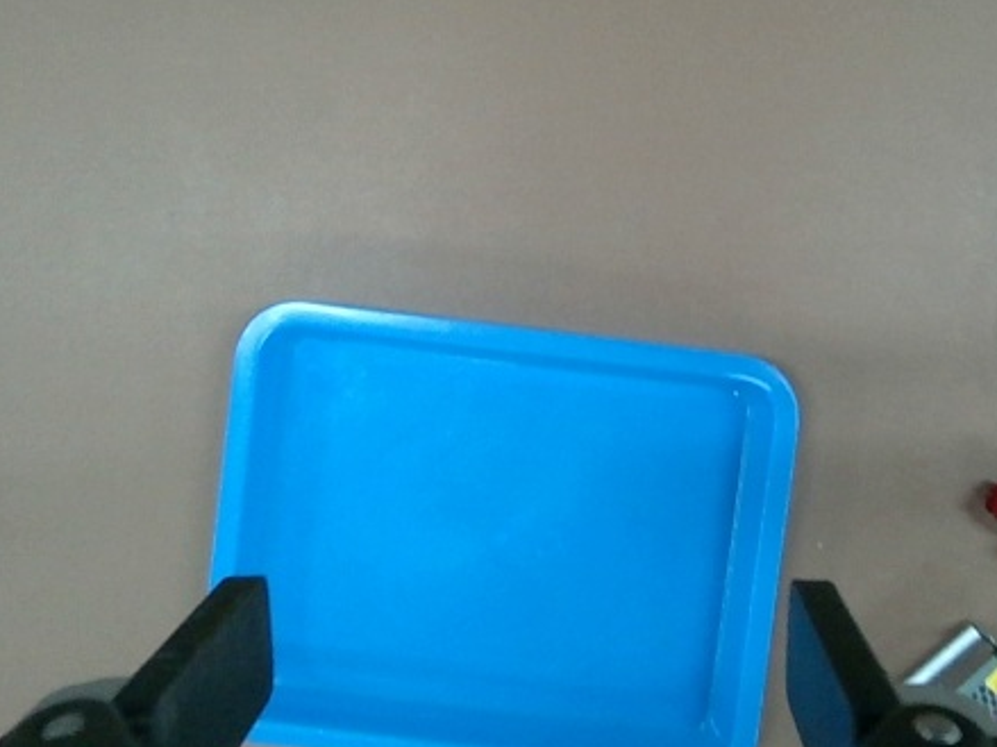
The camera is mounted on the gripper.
Forward gap along the tool axis between gripper tips and the blue tray at (514, 530) in centimeters? Digits only.
36.5
Is the blue tray at (514, 530) sitting left or right of the fingertips?
left
